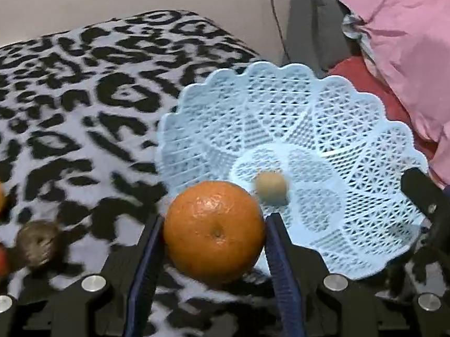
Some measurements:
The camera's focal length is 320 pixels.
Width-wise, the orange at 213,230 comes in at 4 cm.
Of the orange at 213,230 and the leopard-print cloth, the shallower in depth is the orange.
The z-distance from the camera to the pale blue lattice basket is 30 cm.
